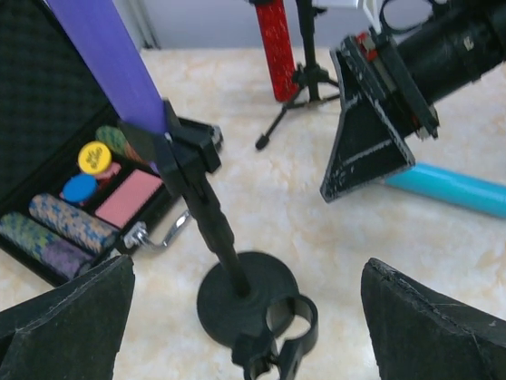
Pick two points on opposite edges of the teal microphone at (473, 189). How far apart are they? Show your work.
Physical size ≈ 3.1 cm
Edges: (469, 207), (477, 179)
Size in the image = sqrt((477 - 469)^2 + (207 - 179)^2) = 29 px
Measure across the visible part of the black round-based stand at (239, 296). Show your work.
Physical size ≈ 10.7 cm
Edges: (206, 331), (277, 258)
Size in the image = sqrt((277 - 206)^2 + (331 - 258)^2) = 102 px
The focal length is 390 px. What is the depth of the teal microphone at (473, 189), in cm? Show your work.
Distance = focal length * physical size / size in the image = 390 * 3.1 / 29 = 41.7 cm
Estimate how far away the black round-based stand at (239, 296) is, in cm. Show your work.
Distance = focal length * physical size / size in the image = 390 * 10.7 / 102 = 40.9 cm
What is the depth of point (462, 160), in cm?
47.0
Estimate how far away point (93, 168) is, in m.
0.583
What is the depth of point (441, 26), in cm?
27.5
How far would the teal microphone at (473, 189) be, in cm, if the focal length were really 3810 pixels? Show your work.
Distance = focal length * physical size / size in the image = 3810 * 3.1 / 29 = 407.3 cm
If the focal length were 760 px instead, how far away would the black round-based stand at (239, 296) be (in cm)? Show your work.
Distance = focal length * physical size / size in the image = 760 * 10.7 / 102 = 79.7 cm
